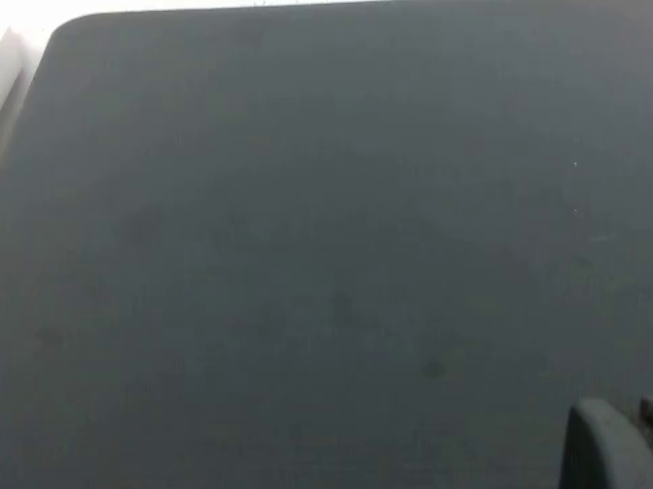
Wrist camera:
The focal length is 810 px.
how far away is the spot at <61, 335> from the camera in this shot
The camera is separated from the spot at <61, 335> by 33.2 cm.
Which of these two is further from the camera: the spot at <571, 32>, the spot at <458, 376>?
Of the spot at <571, 32> and the spot at <458, 376>, the one farther from the camera is the spot at <571, 32>.
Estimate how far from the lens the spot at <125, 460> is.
The spot at <125, 460> is at a depth of 28.5 cm.
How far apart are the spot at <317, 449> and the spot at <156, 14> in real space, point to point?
The real-world distance between the spot at <317, 449> and the spot at <156, 14> is approximately 38.0 cm.
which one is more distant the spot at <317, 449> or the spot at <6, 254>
Comparing how far the spot at <317, 449> and the spot at <6, 254> are from the camera, the farther is the spot at <6, 254>.
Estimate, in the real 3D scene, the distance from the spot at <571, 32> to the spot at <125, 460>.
Between the spot at <571, 32> and the spot at <125, 460>, the distance is 38.8 cm.
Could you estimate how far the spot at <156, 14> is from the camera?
From the lens, the spot at <156, 14> is about 56.4 cm away.
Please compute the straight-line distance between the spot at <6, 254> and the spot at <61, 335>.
Measured in 3D, the distance from the spot at <6, 254> to the spot at <61, 335> is 6.4 cm.
